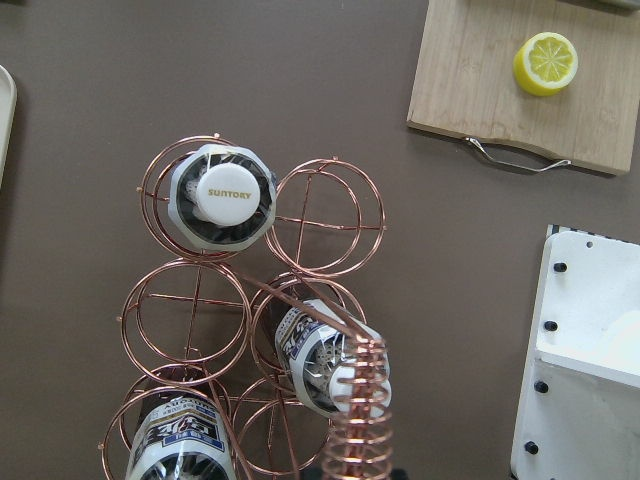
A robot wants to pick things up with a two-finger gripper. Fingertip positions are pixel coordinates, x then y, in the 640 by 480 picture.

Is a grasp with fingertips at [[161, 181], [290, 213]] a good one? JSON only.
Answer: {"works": true}

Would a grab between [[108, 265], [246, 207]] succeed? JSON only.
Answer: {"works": false, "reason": "finger_hits_object"}

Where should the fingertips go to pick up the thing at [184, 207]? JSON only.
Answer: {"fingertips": [[166, 244], [280, 156]]}

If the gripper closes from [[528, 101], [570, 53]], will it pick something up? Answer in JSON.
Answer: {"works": true}

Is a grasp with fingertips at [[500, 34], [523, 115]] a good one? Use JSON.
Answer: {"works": false, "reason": "slips"}

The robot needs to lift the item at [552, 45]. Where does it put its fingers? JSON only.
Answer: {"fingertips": [[514, 39], [565, 98]]}

